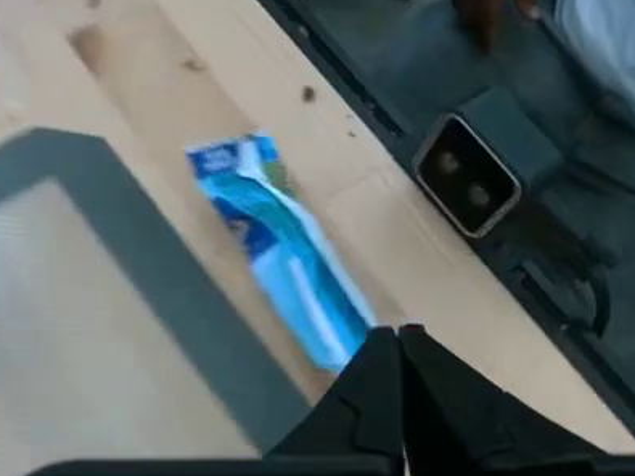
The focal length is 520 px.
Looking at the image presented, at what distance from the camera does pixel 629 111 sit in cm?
57.8

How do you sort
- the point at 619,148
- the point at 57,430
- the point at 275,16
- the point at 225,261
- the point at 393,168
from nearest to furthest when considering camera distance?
the point at 57,430 → the point at 225,261 → the point at 393,168 → the point at 275,16 → the point at 619,148

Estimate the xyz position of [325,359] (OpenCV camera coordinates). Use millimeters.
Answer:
(3, 42, 178)

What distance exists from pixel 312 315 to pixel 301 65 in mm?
140

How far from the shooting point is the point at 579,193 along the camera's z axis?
592 millimetres

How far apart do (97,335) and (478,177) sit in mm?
157

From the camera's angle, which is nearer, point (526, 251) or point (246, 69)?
point (526, 251)

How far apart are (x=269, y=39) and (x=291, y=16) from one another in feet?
0.066

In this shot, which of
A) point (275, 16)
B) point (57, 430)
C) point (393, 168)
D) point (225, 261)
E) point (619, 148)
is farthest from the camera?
point (619, 148)

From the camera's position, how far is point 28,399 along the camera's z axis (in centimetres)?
18.9

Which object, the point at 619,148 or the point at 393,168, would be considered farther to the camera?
the point at 619,148

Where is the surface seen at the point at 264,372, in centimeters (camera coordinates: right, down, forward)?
(-2.0, 5.2, 20.1)

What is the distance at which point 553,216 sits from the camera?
192mm

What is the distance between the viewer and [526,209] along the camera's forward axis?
0.190 metres

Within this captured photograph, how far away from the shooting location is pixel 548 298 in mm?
215

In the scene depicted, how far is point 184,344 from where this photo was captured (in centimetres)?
20.3

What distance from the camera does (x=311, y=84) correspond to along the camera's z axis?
260mm

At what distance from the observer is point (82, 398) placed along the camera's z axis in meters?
0.191

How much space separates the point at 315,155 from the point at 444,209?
6.4cm

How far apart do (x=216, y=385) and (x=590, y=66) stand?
1.886 ft

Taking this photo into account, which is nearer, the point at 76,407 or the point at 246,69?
the point at 76,407

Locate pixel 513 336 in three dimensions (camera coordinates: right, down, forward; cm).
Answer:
(8.4, 4.2, 21.7)

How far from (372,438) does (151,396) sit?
0.502 feet
